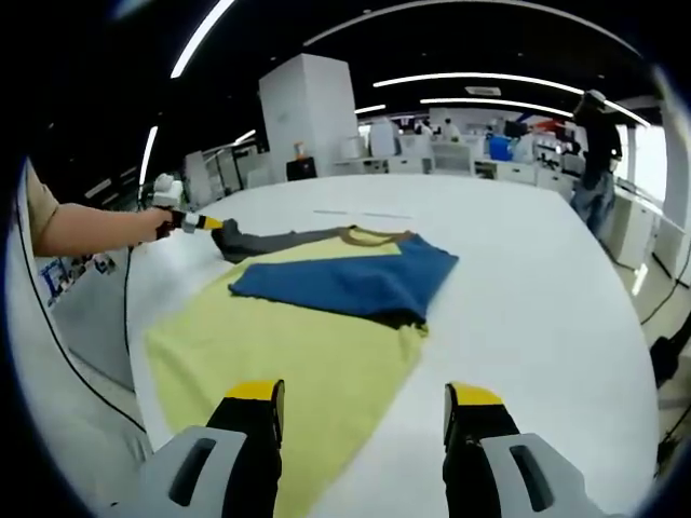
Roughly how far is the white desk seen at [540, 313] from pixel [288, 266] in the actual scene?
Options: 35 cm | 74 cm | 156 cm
35 cm
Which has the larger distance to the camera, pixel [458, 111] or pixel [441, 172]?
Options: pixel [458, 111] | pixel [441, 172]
pixel [458, 111]
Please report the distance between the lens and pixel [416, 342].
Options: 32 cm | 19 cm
19 cm
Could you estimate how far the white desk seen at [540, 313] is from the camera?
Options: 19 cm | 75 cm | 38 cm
19 cm
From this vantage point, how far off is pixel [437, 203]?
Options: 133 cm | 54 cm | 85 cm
54 cm
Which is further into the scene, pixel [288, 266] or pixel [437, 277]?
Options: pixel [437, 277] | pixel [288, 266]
pixel [288, 266]
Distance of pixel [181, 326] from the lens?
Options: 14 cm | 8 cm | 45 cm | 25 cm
25 cm
